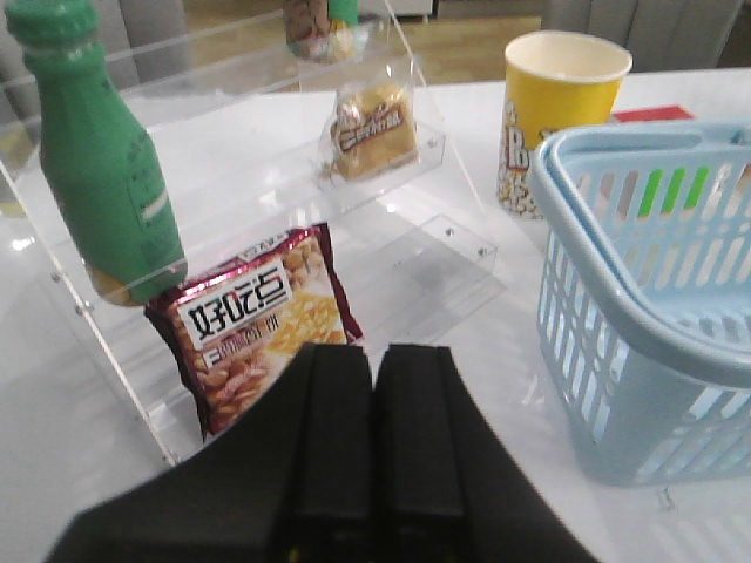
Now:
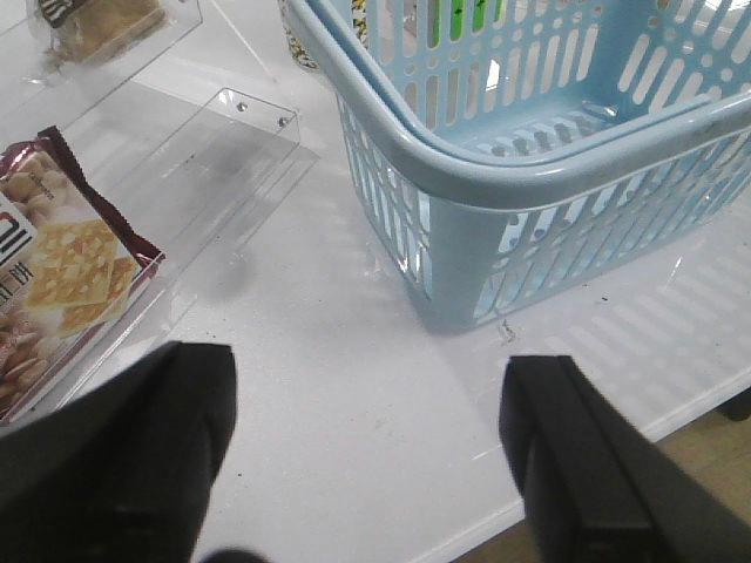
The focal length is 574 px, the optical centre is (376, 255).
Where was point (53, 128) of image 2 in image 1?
[325, 224]
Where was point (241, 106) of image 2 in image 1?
[449, 231]
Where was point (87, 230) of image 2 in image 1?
[322, 303]
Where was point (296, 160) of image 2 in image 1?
[485, 286]
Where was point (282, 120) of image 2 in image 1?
[482, 250]
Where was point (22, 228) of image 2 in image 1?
[284, 289]
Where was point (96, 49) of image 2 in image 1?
[363, 172]
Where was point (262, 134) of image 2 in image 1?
[460, 257]
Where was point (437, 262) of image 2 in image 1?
[616, 411]
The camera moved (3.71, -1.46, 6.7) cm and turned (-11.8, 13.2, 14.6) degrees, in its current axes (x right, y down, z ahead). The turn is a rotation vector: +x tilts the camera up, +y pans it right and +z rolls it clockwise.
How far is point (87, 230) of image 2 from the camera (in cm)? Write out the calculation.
Same point in image 1: (322, 303)
Lens distortion: small
Corrected for the turn = (322, 303) rotated by (11.8, -13.2, -14.6) degrees = (183, 215)
Shift in x = 183 - 87 = 96 px
Pixels from centre = 183 - 376 = -193 px
Depth = (focal length * move right - pixels from centre * move ahead) / shift = (574 * 3.71 - (-193) * 6.7) / 96 = (2129.54 - (-1293.1)) / 96 = 3422.64 / 96 = 35.7 cm
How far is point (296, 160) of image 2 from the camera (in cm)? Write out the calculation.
Same point in image 1: (485, 286)
Lens distortion: small
Corrected for the turn = (485, 286) rotated by (11.8, -13.2, -14.6) degrees = (342, 157)
Shift in x = 342 - 296 = 46 px
Pixels from centre = 342 - 376 = -34 px
Depth = (focal length * move right - pixels from centre * move ahead) / shift = (574 * 3.71 - (-34) * 6.7) / 46 = (2129.54 - (-227.8)) / 46 = 2357.34 / 46 = 51.2 cm
